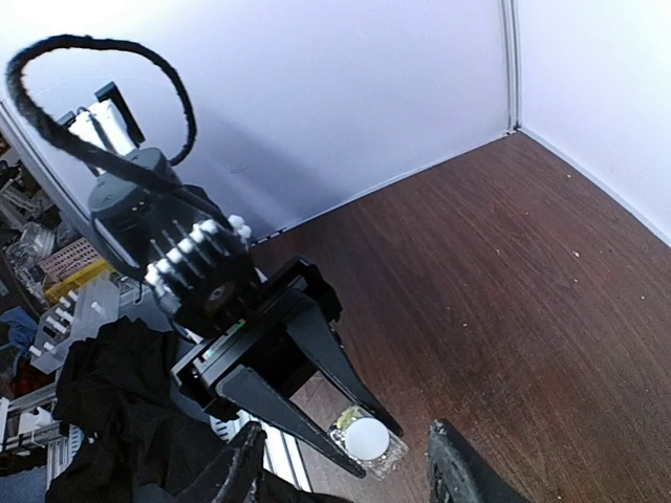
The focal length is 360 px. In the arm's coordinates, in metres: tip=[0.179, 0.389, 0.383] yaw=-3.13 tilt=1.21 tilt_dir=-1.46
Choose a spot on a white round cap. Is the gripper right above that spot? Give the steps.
White round cap: pixel (367, 435)
Going straight down, the gripper lands at: (379, 466)
Offset right in the picture ≈ -0.004 m
Offset up in the picture ≈ 0.013 m
Picture right, in the arm's axes = (cos(yaw), sin(yaw)) = (cos(-3.13), sin(-3.13)) = (-1.000, -0.012)
Picture up, in the arm's axes = (-sin(yaw), cos(yaw)) = (0.012, -1.000)
Move = offset right × picture right + offset up × picture up = -0.004 × (-1.000, -0.012) + 0.013 × (0.012, -1.000) = (0.004, -0.013) m
Goal = tip + move = (0.179, 0.389) + (0.004, -0.013) = (0.183, 0.376) m
Length of the move = √(0.004² + (-0.013)²) = 0.014 m
Lined up (within 0.02 m)? 0.014 < 0.02, so yes
